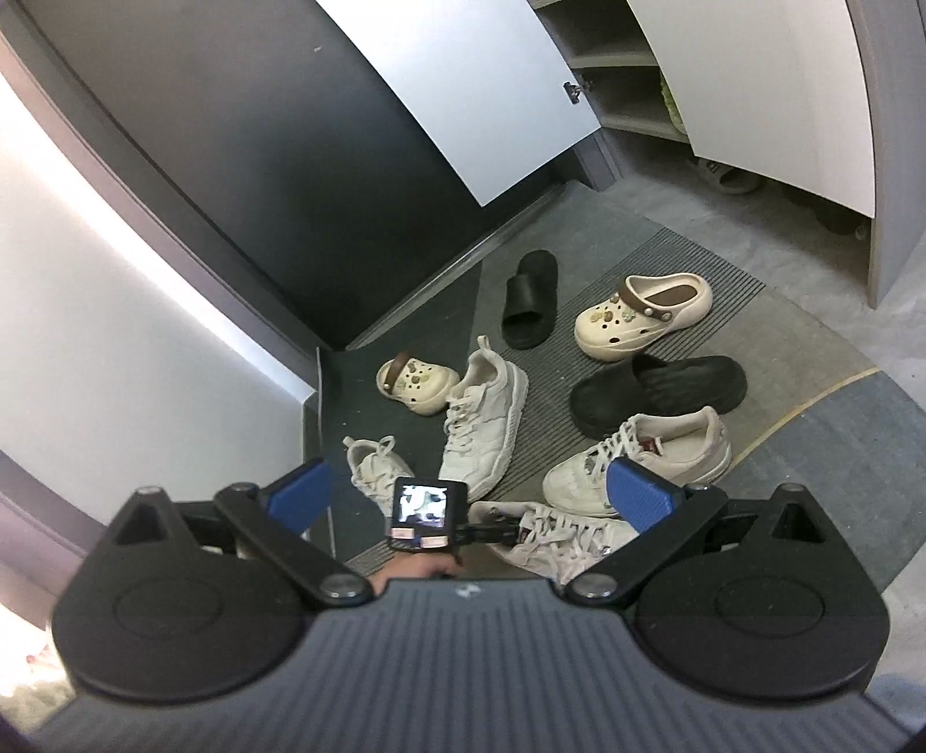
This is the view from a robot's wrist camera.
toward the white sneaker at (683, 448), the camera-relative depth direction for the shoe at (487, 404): closer
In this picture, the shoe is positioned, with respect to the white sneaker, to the left.
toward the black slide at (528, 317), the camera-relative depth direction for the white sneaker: farther
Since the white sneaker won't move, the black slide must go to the right in the image to meet it.
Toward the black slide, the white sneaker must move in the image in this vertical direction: up.
